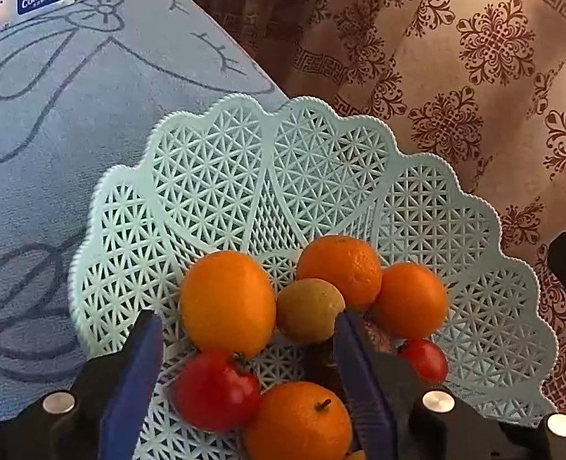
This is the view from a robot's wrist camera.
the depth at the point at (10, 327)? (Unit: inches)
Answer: 5.7 in.
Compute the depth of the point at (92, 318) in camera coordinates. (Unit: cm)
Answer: 12.0 cm.
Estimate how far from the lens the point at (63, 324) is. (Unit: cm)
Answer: 15.6 cm.
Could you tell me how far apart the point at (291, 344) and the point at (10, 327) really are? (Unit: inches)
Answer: 4.7 in.
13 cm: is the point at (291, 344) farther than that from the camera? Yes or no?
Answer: Yes.
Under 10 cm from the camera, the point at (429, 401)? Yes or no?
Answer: Yes.
